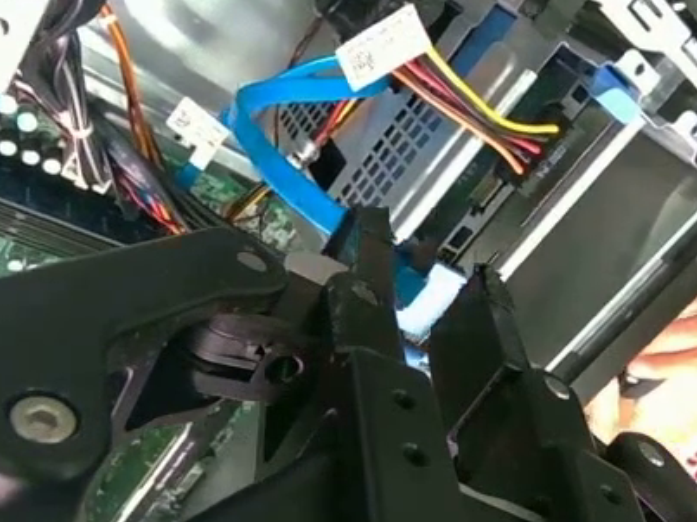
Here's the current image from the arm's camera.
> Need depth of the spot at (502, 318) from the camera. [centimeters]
13.6
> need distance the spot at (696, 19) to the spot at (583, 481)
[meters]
0.137
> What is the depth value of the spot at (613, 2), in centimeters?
16.9
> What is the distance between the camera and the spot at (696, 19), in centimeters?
17.4
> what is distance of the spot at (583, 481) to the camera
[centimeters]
8.8
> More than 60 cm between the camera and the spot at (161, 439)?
no
